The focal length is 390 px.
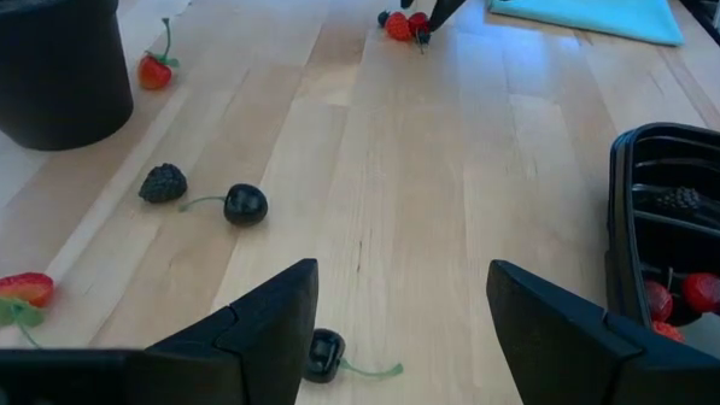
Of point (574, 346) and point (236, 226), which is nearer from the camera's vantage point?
point (574, 346)

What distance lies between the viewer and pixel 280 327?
75 mm

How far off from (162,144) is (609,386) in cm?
29.0

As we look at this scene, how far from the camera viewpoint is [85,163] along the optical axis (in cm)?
26.1

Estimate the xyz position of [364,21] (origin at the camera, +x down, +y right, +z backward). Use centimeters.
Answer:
(-19.2, 0.5, -41.4)

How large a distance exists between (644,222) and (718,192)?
103 millimetres

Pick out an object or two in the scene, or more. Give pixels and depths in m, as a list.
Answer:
- strawberry [156,70]: 0.308 m
- dark cherry [325,352]: 0.179 m
- blackberry [163,182]: 0.237 m

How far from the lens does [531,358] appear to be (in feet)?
0.265

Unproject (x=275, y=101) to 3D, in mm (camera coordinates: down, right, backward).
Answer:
(-81, -68, -317)

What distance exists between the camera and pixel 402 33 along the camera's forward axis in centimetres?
39.1

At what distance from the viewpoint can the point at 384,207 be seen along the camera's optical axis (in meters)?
0.258

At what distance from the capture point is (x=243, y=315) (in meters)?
0.072

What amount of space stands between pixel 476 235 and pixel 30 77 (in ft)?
0.900

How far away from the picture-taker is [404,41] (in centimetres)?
39.7

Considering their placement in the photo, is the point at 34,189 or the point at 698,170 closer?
the point at 34,189

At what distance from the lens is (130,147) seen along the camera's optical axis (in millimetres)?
273

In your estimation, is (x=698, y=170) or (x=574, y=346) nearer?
(x=574, y=346)

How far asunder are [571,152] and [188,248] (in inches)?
11.43
